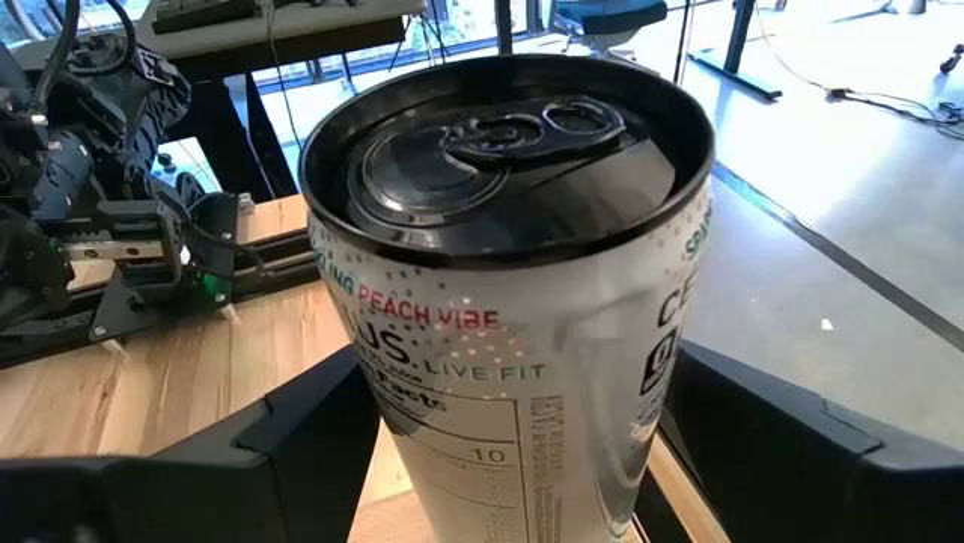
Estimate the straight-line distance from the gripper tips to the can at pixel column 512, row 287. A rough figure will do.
Looks like 2 in.

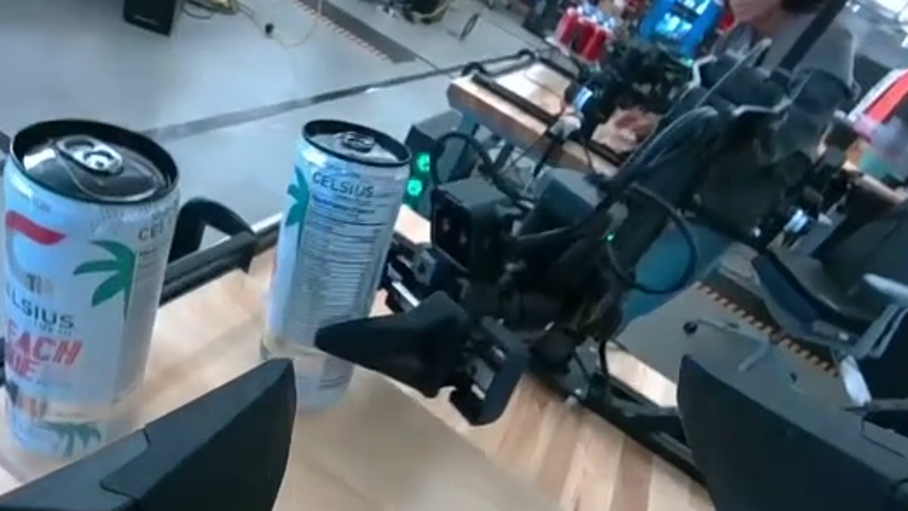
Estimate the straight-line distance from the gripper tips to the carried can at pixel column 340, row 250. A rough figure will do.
Looks like 7 in.

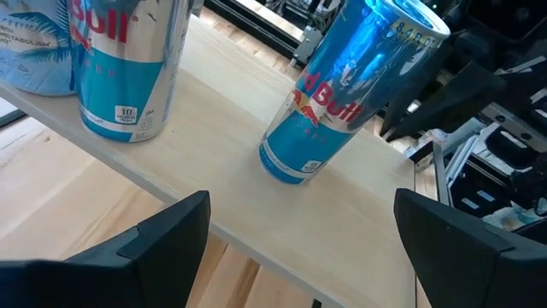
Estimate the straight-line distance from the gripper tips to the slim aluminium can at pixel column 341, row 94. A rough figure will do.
Looks like 3 in.

